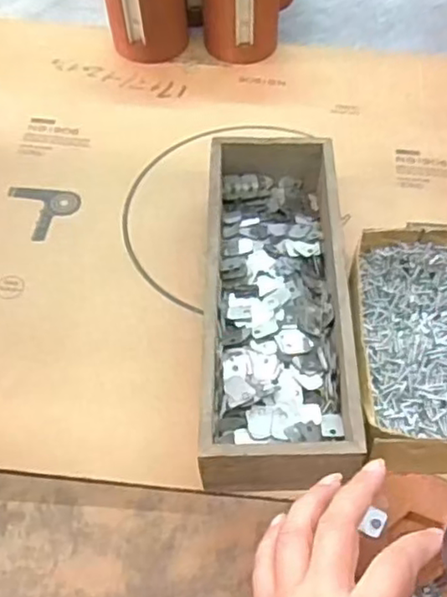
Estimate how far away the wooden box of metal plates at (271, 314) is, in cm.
47.5
